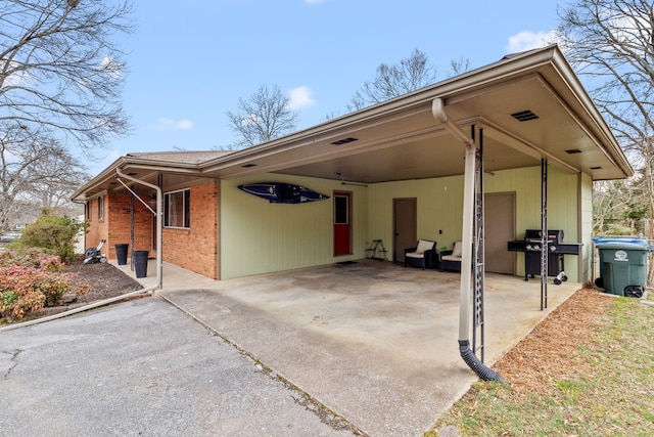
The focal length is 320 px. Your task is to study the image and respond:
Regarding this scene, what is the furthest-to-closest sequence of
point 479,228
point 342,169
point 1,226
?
point 1,226 > point 342,169 > point 479,228

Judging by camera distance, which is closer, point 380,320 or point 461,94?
point 461,94

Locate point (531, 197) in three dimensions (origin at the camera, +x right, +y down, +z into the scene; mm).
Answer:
(4427, -464, 6910)

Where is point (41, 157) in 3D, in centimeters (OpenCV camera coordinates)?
(-1167, -251, 1307)

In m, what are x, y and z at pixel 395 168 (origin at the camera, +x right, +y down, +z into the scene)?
(1.54, -1.12, 7.13)

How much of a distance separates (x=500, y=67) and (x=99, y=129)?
13542 mm

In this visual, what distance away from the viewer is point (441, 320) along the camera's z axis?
13.5 feet

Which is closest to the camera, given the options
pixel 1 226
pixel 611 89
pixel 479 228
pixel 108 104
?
pixel 479 228

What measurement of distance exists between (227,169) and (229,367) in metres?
3.93

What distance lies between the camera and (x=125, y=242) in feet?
34.0

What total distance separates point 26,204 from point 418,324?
1853 centimetres

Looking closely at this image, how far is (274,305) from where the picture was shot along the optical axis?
492cm

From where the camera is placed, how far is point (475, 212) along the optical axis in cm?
301

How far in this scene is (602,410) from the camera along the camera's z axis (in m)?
2.26

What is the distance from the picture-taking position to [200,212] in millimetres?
7285

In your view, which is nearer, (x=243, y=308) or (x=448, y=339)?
(x=448, y=339)

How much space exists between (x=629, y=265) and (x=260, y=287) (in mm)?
6647

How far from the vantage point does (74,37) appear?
9797 millimetres

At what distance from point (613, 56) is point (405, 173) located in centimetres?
664

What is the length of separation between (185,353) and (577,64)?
38.3ft

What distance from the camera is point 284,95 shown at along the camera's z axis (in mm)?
21594

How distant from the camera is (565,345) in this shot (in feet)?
11.2
